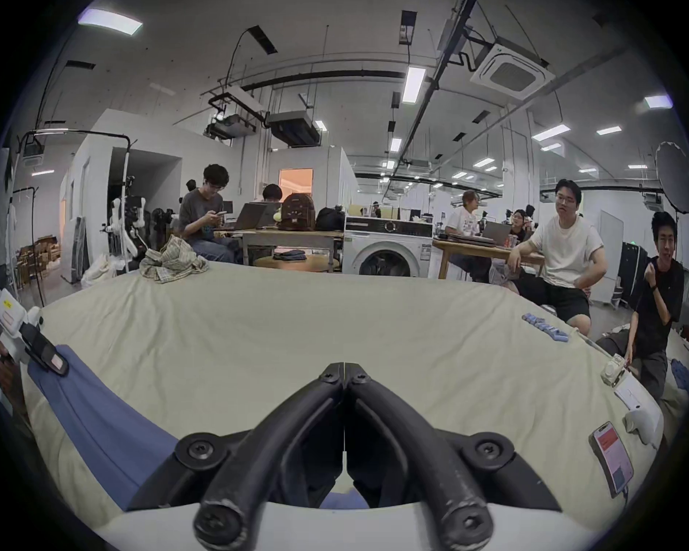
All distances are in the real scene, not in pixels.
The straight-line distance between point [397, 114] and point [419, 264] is 6.80 metres.
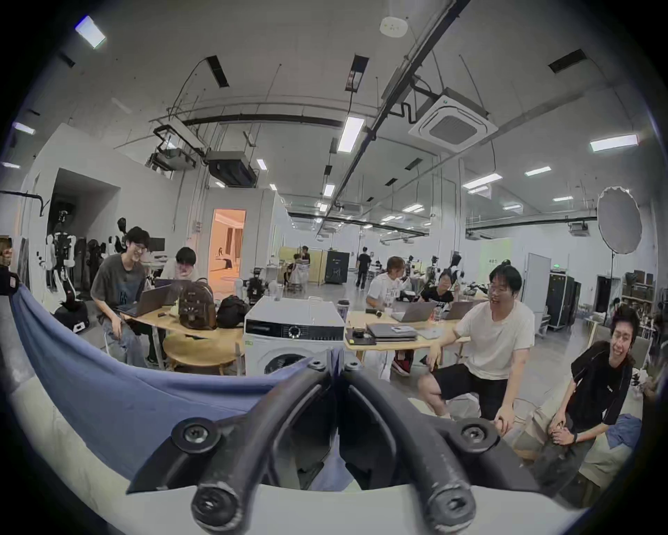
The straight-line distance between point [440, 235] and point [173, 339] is 6.60 metres.
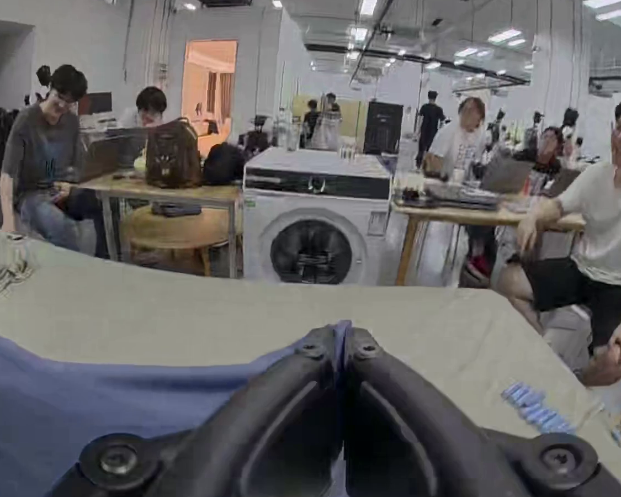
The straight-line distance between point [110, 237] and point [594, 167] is 2.43 metres.
